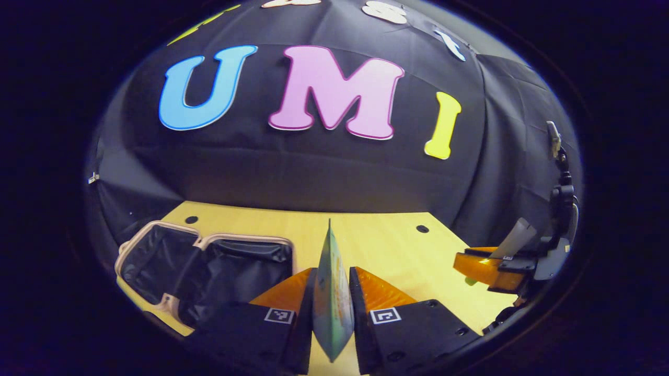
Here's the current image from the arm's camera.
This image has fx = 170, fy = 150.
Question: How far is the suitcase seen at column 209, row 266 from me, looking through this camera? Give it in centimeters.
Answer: Around 26.7 centimeters.

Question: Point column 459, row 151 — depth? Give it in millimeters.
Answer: Around 524 millimeters.

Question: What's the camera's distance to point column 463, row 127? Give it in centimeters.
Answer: Around 46.8 centimeters.

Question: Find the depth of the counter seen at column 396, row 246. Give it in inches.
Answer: Around 18.4 inches.

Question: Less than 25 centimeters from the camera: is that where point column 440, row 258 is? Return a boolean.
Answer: False

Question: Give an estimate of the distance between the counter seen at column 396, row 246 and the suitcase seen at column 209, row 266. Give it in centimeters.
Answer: Around 52.1 centimeters.

